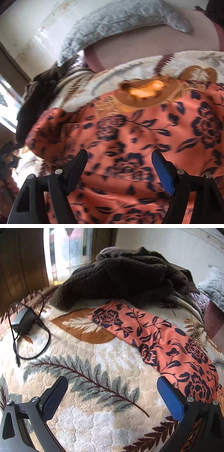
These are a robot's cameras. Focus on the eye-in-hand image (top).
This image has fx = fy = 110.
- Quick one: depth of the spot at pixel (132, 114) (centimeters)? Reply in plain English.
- The depth of the spot at pixel (132, 114) is 20.7 centimeters.
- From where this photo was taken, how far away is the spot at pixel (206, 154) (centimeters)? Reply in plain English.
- The camera is separated from the spot at pixel (206, 154) by 9.4 centimeters.
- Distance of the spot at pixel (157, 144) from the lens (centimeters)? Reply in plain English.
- From where the picture was taken, the spot at pixel (157, 144) is about 14.4 centimeters away.
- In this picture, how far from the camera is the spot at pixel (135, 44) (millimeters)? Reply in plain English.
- From the lens, the spot at pixel (135, 44) is about 397 millimeters away.
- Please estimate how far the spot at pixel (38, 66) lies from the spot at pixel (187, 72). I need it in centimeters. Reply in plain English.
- The direct distance between the spot at pixel (38, 66) and the spot at pixel (187, 72) works out to 131.6 centimeters.
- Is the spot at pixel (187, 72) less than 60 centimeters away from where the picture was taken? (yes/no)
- Yes.
